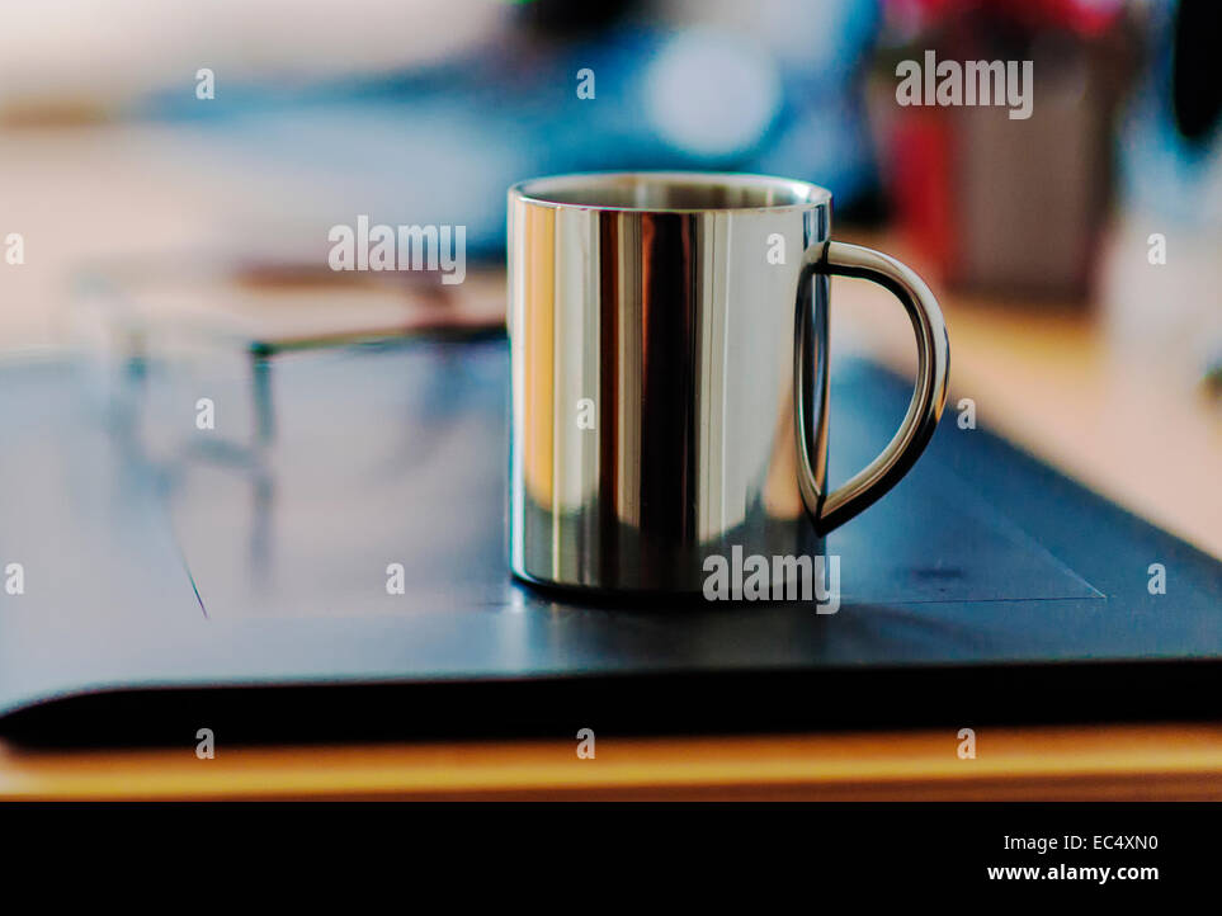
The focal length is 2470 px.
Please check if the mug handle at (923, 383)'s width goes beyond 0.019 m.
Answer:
yes
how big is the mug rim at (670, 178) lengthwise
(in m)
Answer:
around 0.075 m
